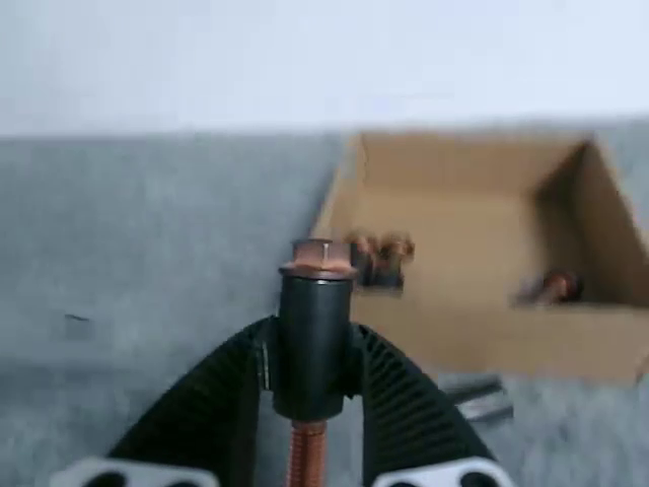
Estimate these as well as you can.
From the camera's viewpoint, the farther of the copper bolt at [307, 454] and pixel [625, 271] is pixel [625, 271].
From the camera's viewpoint, the farther of the black sleeve at [313, 304] and pixel [244, 183] is pixel [244, 183].
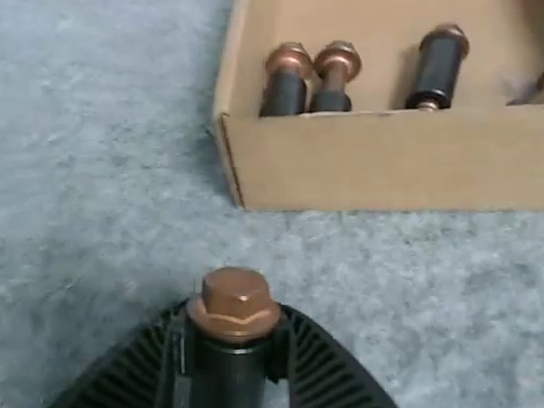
From the camera's viewpoint, the farther of pixel [370, 51] and the sleeve at [225, 402] is pixel [370, 51].
From the camera's viewpoint, the farther of pixel [158, 397] and pixel [24, 307] is pixel [24, 307].
